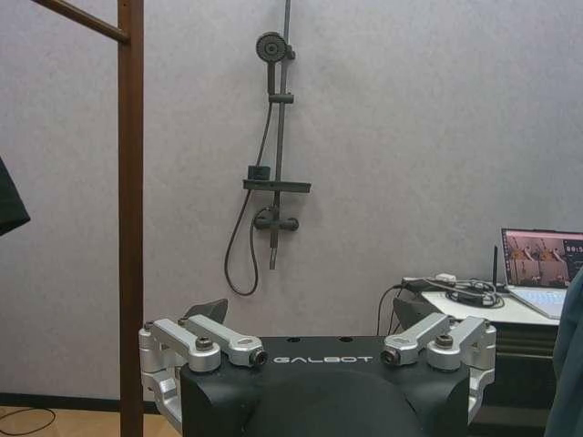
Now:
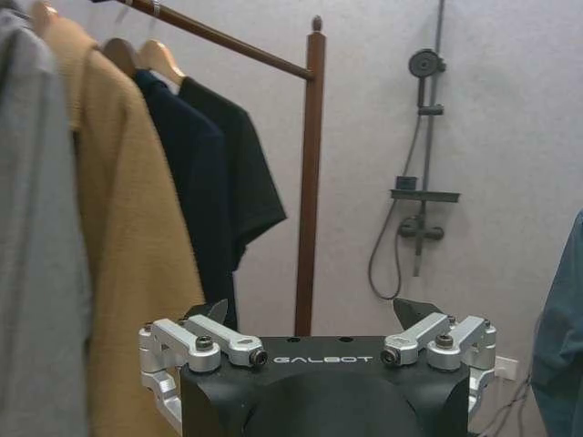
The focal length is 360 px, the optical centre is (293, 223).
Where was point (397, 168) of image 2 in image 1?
[250, 157]
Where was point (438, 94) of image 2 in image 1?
[288, 82]
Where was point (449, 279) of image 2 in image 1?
[304, 269]
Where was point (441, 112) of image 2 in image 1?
[292, 101]
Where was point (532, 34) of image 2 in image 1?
[369, 32]
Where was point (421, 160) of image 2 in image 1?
[274, 150]
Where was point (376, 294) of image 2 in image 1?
[234, 290]
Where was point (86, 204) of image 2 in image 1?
out of view
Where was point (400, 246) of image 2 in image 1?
[255, 239]
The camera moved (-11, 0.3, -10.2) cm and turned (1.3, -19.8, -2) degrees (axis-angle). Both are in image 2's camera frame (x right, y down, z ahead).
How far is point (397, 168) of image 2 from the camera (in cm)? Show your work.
In image 1: (250, 157)
Lens distortion: small
Without the rotation = (250, 157) rotated by (-1.3, 19.8, 2) degrees = (378, 165)
Disparity in x = 378 - 397 = -19 px
Pixels from centre = 378 - 293 = 85 px
Depth = (focal length · move right - pixels from centre · move ahead) / disparity = (360 · (-11) - 85 · (-10.2)) / (-19) = (-3960 - (-867)) / (-19) = -3093 / (-19) = 162.8 cm
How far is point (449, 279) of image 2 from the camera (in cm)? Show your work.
In image 1: (304, 269)
Lens distortion: small
Without the rotation = (304, 269) rotated by (-1.3, 19.8, 2) degrees = (433, 284)
Disparity in x = 433 - 449 = -16 px
Pixels from centre = 433 - 293 = 140 px
Depth = (focal length · move right - pixels from centre · move ahead) / disparity = (360 · (-11) - 140 · (-10.2)) / (-16) = (-3960 - (-1428)) / (-16) = -2532 / (-16) = 158.2 cm
